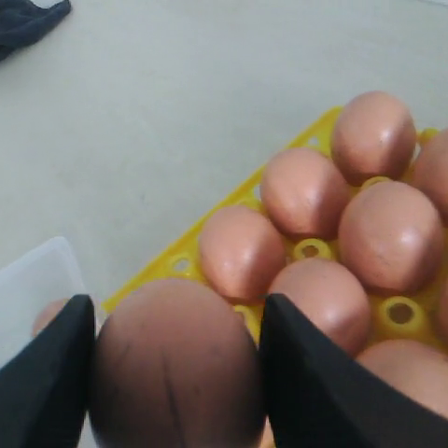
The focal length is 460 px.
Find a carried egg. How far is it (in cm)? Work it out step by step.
Position in the image: (176, 364)
Edges: (94, 363), (258, 363)
Span in pixels = 258 - 94 = 164 px
Real span ~ 3.6 cm
Depth = focal length * real span / span in pixels = 460 * 3.6 / 164 = 10.1 cm
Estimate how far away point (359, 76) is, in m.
0.372
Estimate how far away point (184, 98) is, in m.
0.448
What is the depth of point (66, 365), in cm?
9.1
